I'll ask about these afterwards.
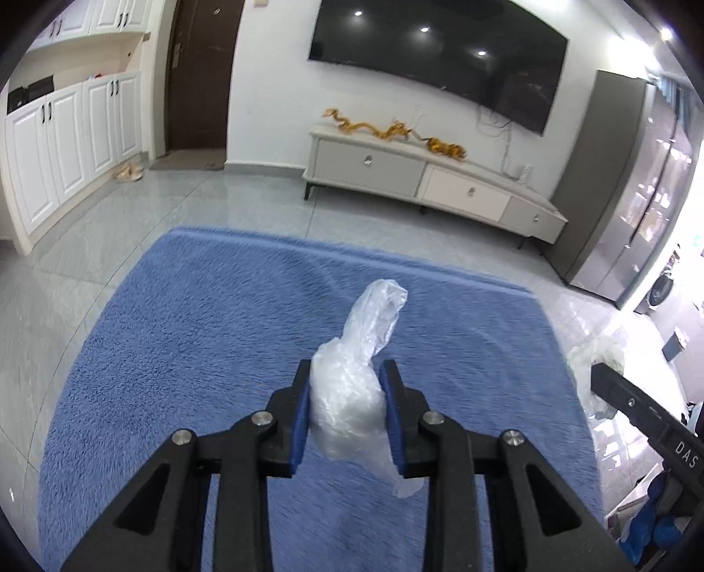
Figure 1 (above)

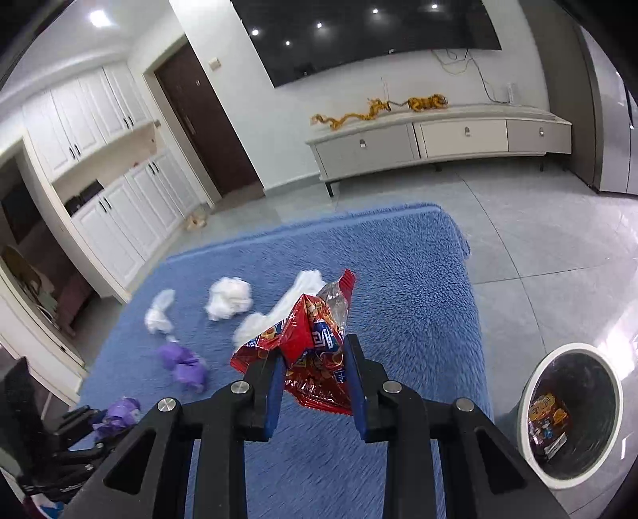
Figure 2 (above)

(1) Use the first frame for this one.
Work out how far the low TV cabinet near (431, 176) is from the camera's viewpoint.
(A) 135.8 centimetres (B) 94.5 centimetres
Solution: A
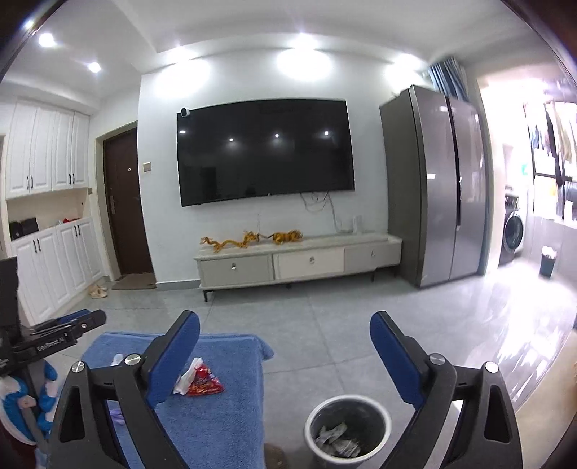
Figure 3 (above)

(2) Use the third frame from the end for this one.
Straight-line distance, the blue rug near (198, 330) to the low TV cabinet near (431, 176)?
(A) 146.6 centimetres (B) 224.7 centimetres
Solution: A
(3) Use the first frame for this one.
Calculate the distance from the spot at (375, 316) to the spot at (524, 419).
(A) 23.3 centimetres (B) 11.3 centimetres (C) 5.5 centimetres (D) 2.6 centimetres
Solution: A
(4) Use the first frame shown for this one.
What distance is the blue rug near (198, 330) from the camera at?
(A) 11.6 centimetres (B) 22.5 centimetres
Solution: B
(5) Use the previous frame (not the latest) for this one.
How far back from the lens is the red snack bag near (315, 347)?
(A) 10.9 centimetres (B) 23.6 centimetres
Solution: A
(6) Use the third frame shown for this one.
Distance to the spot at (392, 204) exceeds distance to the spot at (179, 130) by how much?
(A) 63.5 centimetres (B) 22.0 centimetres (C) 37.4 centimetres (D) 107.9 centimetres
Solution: C
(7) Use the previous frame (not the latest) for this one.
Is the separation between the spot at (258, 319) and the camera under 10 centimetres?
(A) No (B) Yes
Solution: A
